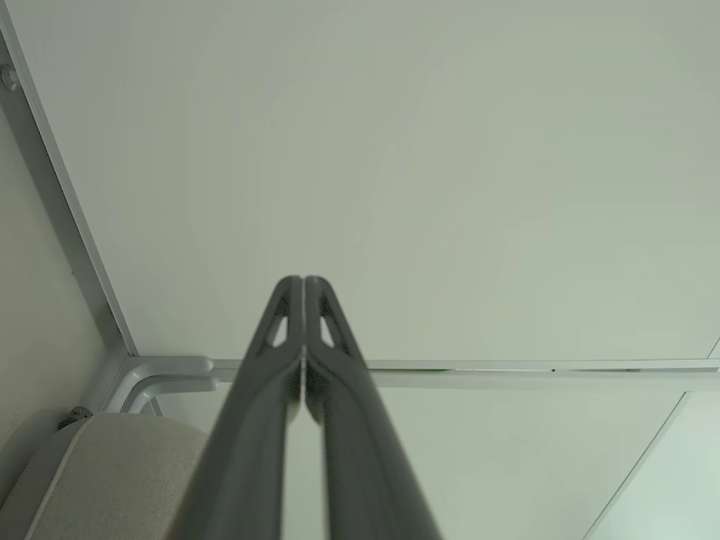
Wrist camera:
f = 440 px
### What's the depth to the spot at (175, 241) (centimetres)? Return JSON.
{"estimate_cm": 71.9}

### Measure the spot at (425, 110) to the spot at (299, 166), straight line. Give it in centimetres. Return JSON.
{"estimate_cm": 19.5}

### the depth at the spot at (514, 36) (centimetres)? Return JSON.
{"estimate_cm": 60.3}

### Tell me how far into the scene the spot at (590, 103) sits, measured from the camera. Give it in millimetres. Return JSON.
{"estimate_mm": 643}

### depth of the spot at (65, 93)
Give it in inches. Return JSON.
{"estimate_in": 23.1}

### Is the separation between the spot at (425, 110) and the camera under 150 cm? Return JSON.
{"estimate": true}

